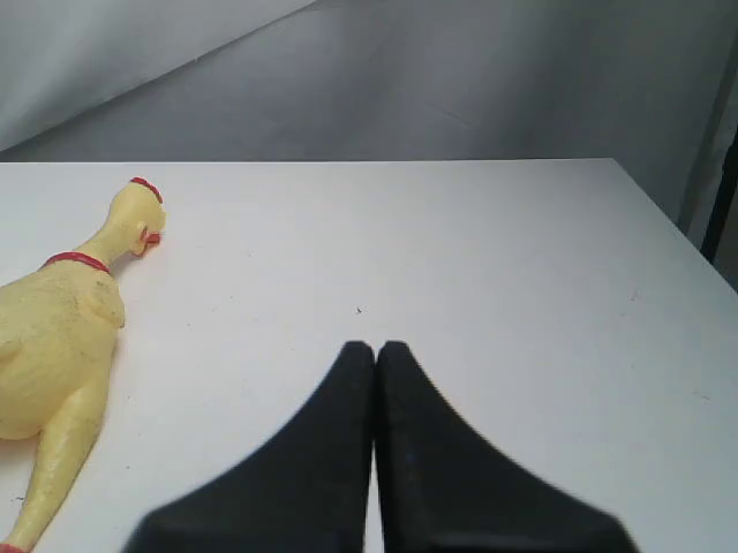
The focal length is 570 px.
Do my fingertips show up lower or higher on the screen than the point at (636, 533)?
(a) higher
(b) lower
(a)
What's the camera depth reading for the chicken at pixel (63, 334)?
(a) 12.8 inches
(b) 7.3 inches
(a)
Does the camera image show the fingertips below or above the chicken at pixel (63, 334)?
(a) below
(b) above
(a)
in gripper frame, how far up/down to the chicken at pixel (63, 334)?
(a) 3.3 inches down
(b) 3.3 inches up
(a)
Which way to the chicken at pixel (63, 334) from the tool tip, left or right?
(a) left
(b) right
(a)
